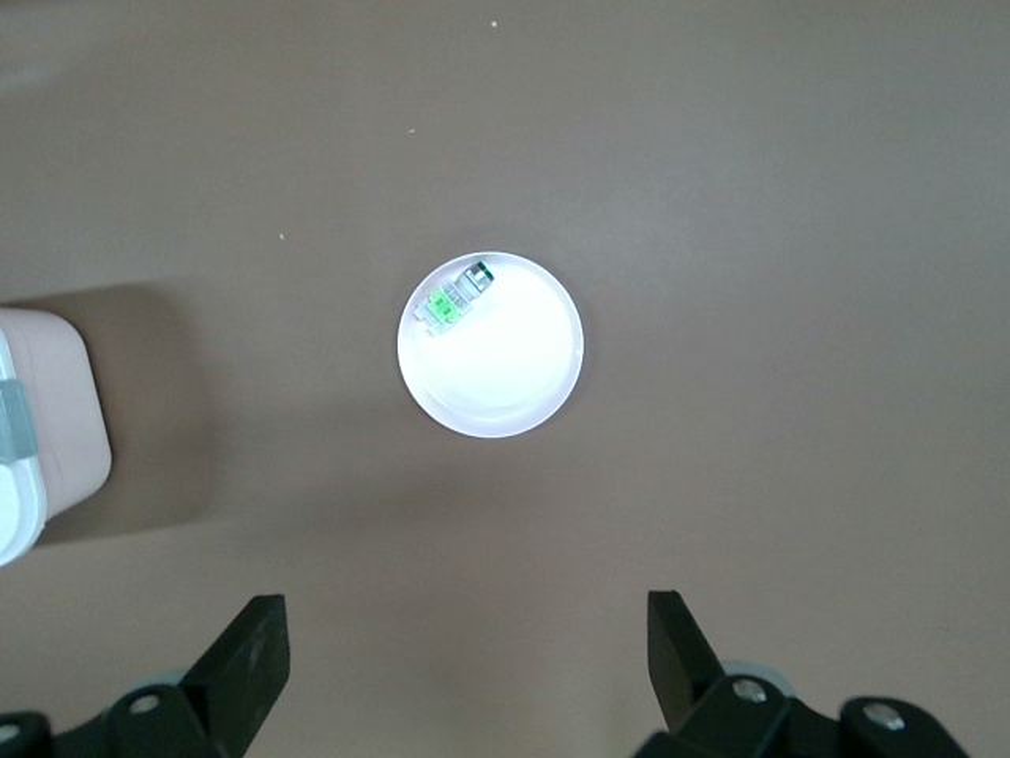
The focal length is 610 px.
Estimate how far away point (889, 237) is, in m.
0.606
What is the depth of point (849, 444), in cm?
63.1
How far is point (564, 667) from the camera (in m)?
0.663
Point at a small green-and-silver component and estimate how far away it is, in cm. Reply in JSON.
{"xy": [452, 296], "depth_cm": 59.1}
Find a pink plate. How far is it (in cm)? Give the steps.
Location: (531, 381)
Edge pixels: (424, 279), (556, 411)
Span in pixels = √((556 − 424)² + (411 − 279)²) = 187 px
Physical span ≈ 18.5 cm
Depth = focal length × physical span ÷ span in pixels = 610 × 18.5 ÷ 187 = 60.3 cm
